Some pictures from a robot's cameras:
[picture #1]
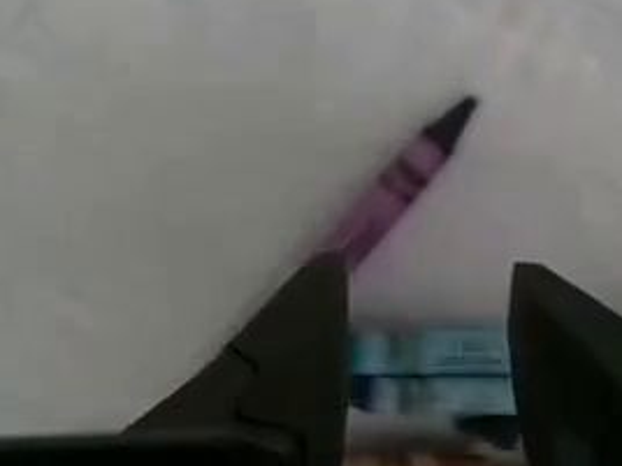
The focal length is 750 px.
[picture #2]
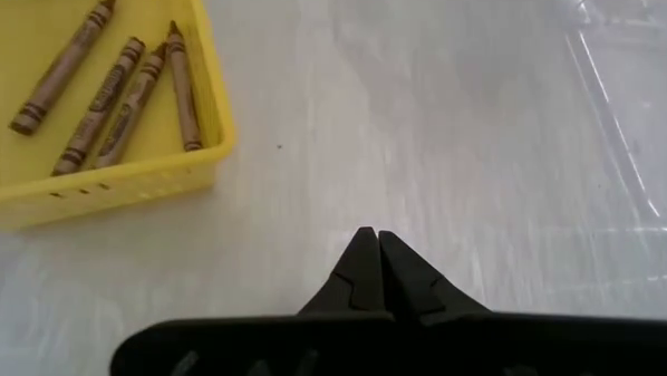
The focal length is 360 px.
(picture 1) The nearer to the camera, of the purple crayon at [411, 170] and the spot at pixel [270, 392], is the spot at pixel [270, 392].
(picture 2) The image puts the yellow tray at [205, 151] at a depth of 12.8 cm.
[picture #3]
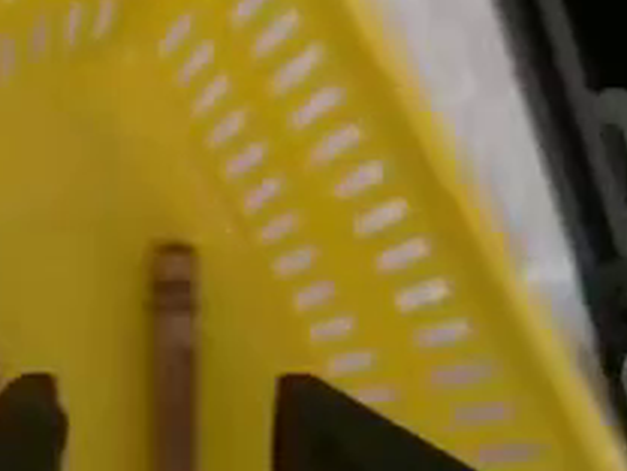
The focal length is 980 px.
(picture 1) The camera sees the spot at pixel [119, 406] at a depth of 16.6 cm.
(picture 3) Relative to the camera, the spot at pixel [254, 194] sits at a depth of 19.0 cm.
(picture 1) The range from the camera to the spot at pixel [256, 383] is 6.8 cm.
